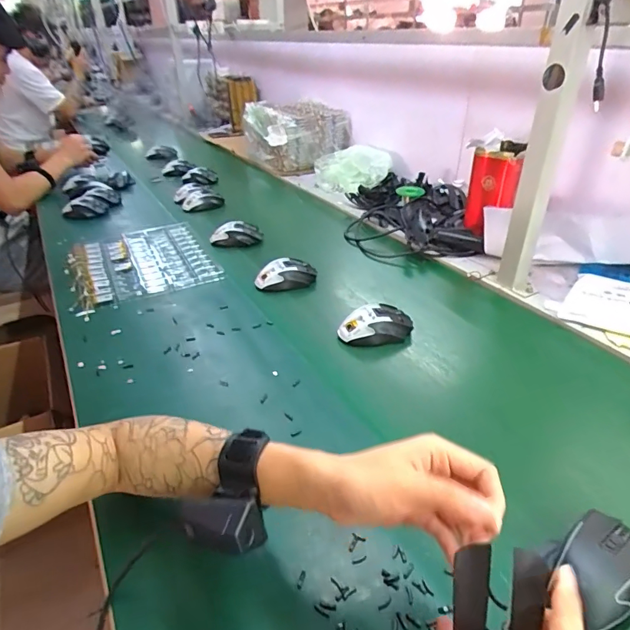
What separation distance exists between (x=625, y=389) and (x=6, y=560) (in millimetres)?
1360

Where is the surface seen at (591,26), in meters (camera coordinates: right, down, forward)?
(0.363, -0.379, 0.580)

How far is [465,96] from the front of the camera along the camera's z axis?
124.8 centimetres

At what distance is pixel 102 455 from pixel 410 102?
4.507 feet

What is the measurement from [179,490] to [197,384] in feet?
0.734

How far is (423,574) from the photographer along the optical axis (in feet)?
1.246

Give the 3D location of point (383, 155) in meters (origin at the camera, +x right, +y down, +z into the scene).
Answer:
(0.208, -0.488, 1.352)

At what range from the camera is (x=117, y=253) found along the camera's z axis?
0.942 meters

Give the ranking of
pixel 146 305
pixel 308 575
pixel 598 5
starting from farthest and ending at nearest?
pixel 146 305, pixel 598 5, pixel 308 575

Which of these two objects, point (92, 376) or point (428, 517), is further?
point (92, 376)

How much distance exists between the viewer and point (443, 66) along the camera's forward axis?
1.216 meters

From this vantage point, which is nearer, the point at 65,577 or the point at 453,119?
the point at 65,577

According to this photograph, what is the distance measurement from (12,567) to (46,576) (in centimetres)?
8.3

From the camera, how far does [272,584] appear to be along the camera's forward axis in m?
0.376

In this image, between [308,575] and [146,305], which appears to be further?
[146,305]

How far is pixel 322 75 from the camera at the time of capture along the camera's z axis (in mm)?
1543

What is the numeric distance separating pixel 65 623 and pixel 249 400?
90.5cm

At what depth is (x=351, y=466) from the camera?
30.6 cm

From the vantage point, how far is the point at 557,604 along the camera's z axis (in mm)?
234

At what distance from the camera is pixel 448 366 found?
646 millimetres

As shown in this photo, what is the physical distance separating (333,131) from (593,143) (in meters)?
0.836

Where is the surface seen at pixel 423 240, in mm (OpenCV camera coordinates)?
(230, -159, 941)

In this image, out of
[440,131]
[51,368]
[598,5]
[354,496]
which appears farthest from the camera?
[440,131]
